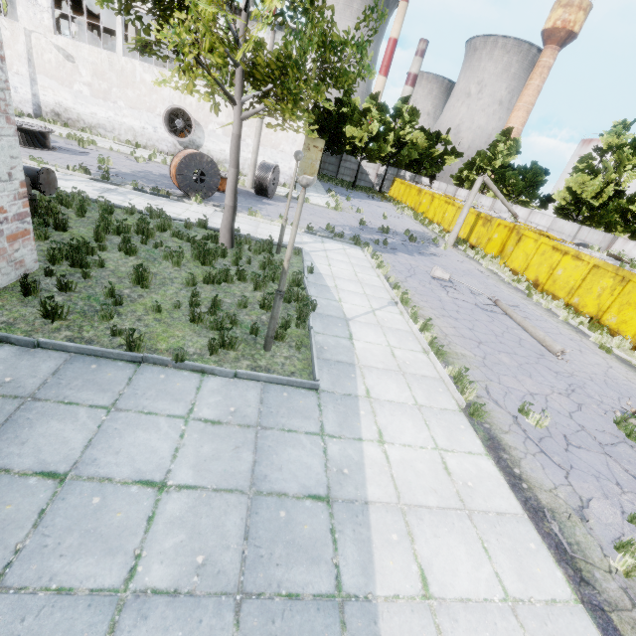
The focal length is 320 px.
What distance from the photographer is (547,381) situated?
8.52 metres

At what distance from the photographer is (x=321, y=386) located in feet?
19.4

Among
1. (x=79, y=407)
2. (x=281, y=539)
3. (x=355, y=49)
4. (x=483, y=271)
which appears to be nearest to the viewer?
(x=281, y=539)

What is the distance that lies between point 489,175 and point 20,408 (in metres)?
48.0

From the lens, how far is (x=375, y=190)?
149 ft

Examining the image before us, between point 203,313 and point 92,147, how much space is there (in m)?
20.2

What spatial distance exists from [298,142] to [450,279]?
1703 centimetres

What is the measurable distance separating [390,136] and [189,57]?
3854 centimetres

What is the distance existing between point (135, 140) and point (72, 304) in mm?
23651

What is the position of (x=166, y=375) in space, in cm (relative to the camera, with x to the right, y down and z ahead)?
(-245, 92, 514)

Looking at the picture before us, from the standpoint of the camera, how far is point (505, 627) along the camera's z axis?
3342 millimetres

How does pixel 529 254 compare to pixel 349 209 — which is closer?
pixel 529 254

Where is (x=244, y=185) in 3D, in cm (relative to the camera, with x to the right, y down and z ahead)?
(-512, -930, 2230)

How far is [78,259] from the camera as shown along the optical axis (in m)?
7.15

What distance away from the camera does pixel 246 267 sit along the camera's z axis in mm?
9789

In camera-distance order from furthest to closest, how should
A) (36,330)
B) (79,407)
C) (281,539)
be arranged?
(36,330)
(79,407)
(281,539)

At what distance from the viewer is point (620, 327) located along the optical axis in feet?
44.0

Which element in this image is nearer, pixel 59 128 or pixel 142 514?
pixel 142 514

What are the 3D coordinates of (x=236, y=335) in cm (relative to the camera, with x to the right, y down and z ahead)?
(-170, 36, 658)

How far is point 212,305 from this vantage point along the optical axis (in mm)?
6797

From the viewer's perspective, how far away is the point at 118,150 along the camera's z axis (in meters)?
20.5

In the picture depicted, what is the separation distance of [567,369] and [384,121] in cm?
3804

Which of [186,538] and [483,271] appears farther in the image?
[483,271]
